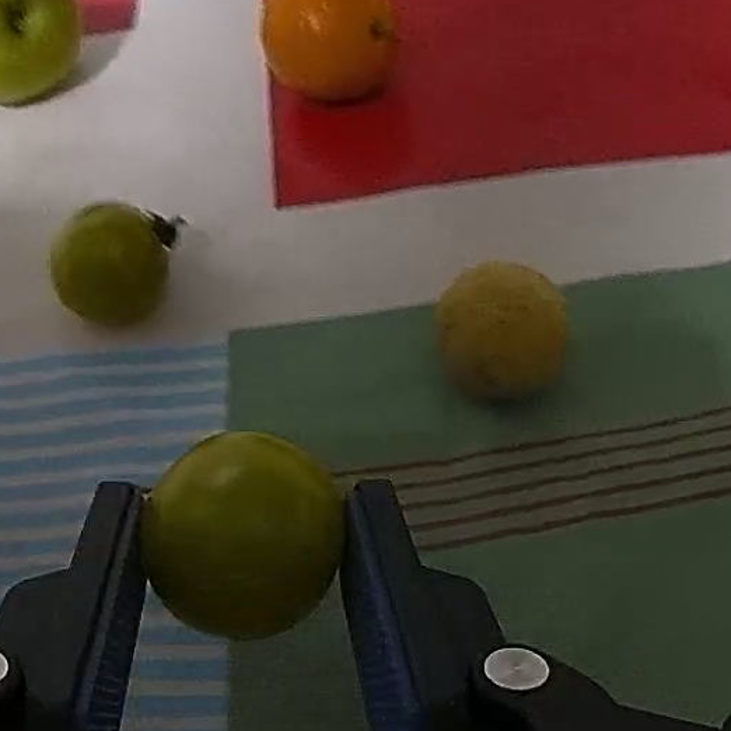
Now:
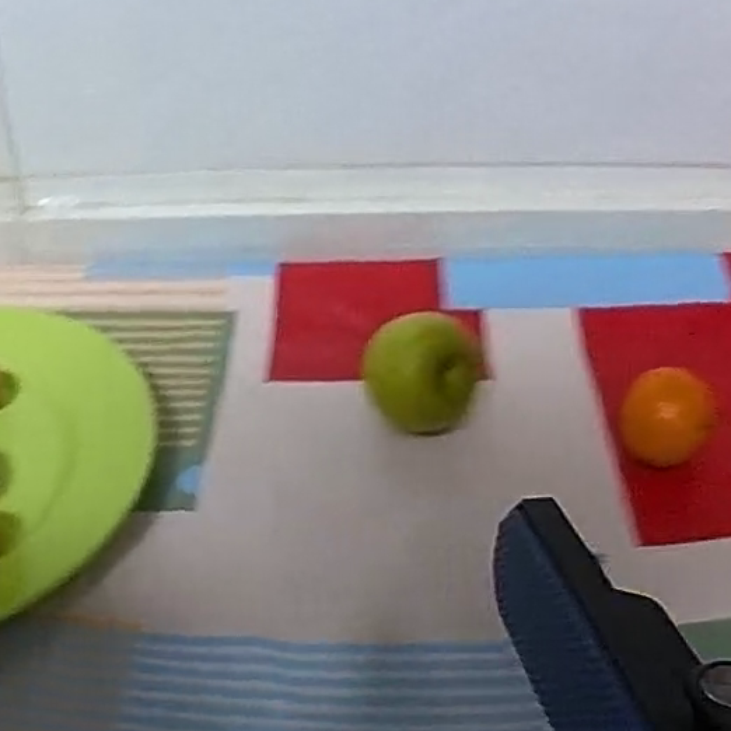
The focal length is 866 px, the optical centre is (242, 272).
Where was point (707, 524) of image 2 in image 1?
[398, 172]
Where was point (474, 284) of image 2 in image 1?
out of view
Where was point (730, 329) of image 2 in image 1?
out of view
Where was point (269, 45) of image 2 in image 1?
out of view
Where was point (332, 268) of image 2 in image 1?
out of view
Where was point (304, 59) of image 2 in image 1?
out of view
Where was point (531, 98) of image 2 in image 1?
out of view
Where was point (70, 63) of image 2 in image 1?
out of view
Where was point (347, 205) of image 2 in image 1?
out of view
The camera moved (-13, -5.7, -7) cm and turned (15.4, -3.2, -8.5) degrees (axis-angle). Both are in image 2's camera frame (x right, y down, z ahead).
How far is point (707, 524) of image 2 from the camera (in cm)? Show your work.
In image 1: (398, 172)
Lens distortion: too large to triangulate
Estimated depth ≈ 29.2 cm
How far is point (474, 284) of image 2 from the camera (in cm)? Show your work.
In image 1: out of view, so can't triangulate
Estimated depth ≈ 43.0 cm
